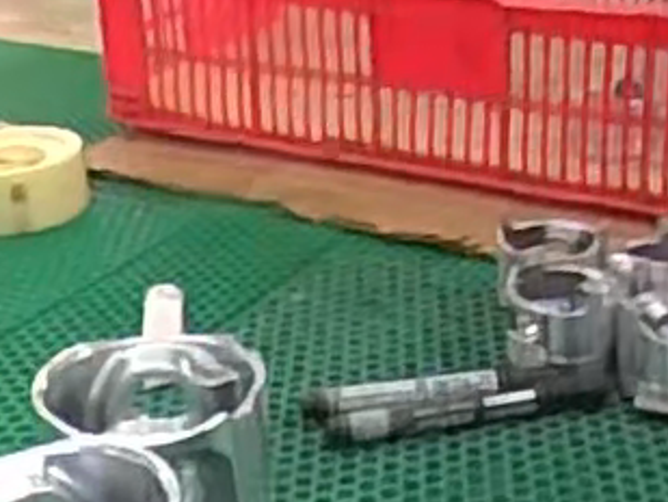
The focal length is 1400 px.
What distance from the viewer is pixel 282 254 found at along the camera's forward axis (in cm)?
90.1

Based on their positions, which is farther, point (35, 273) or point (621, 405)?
point (35, 273)

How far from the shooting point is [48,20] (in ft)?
5.106

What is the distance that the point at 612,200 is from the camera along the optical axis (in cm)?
90.1

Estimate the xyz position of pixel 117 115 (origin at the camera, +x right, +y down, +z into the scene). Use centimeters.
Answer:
(-16.7, -10.4, 108.8)

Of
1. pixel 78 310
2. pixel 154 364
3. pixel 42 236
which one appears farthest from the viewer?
pixel 42 236

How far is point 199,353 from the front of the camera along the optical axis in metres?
0.620

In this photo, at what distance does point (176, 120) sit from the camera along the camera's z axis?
1.067 metres

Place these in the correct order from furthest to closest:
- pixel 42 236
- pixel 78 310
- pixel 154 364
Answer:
pixel 42 236
pixel 78 310
pixel 154 364

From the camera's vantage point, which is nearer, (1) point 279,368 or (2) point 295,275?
(1) point 279,368

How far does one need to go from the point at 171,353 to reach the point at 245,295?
0.238 meters

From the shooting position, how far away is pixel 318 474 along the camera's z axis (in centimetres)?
66.7

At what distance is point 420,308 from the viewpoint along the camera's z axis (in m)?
0.823

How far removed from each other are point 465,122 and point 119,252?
24.4 centimetres

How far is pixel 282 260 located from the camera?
0.892 meters

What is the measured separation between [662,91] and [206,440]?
439mm

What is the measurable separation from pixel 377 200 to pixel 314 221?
4.7 centimetres

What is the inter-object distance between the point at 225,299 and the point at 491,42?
237 millimetres

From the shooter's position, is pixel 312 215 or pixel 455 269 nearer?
pixel 455 269

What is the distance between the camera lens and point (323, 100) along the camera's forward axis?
0.996m

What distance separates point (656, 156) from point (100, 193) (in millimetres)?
390

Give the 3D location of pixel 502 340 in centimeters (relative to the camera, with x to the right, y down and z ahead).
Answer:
(9.4, 5.0, 77.7)

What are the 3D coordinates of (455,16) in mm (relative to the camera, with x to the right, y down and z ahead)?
(78, -151, 895)
